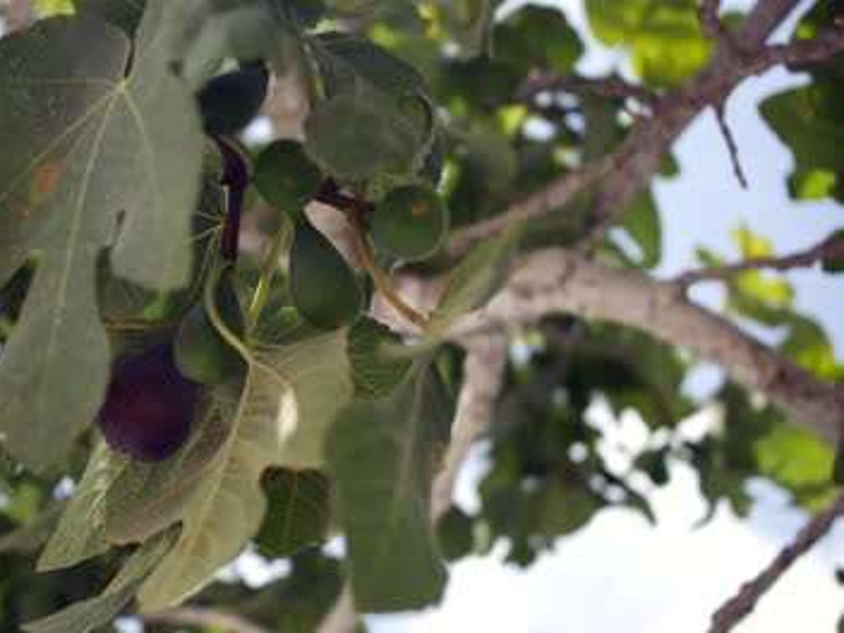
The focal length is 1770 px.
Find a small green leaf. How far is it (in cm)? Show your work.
Position in the image: (392, 492)
Edge pixels: (387, 610), (420, 363)
Size in the image = sqrt((420 - 387)^2 + (610 - 363)^2) = 249 px
Real size ≈ 8.4 cm
Distance = focal length * real size / size in the image = 1770 * 8.4 / 249 = 59.7 cm
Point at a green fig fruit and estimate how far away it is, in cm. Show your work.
Position in the image: (322, 281)
Edge pixels: (296, 224), (341, 327)
Size in the image = sqrt((341 - 296)^2 + (327 - 224)^2) = 112 px
Real size ≈ 4.4 cm
Distance = focal length * real size / size in the image = 1770 * 4.4 / 112 = 69.5 cm
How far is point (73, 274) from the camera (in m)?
0.67
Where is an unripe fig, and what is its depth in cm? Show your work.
Position in the image: (149, 406)
Edge pixels: (137, 459), (164, 341)
Size in the image = sqrt((164 - 137)^2 + (459 - 341)^2) = 121 px
Real size ≈ 4.7 cm
Distance = focal length * real size / size in the image = 1770 * 4.7 / 121 = 68.8 cm
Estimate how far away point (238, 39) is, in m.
0.60
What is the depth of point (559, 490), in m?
1.61
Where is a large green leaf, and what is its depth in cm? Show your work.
Position in the image: (245, 454)
Edge pixels: (157, 610), (336, 332)
Size in the image = sqrt((336 - 157)^2 + (610 - 332)^2) = 331 px
Real size ≈ 12.2 cm
Distance = focal length * real size / size in the image = 1770 * 12.2 / 331 = 65.2 cm
